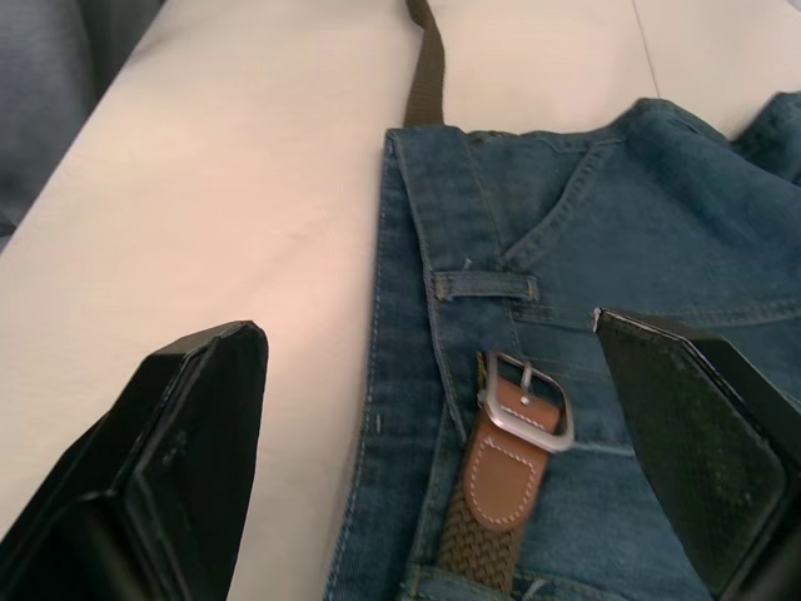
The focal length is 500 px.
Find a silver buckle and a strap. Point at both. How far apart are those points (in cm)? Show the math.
Silver buckle: at (555, 443), depth ≈ 20.3 cm
Strap: at (423, 107), depth ≈ 33.4 cm
Gap in the image plane ≈ 19.4 cm
Depth gap = 33.4 - 20.3 = 13.1 cm
Distance = sqrt(gap in the image plane^2 + depth gap^2) = sqrt(19.4^2 + 13.1^2) = 23.4 cm
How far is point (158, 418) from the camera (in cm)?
6.1
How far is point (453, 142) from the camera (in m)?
0.298
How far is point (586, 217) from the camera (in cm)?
30.2
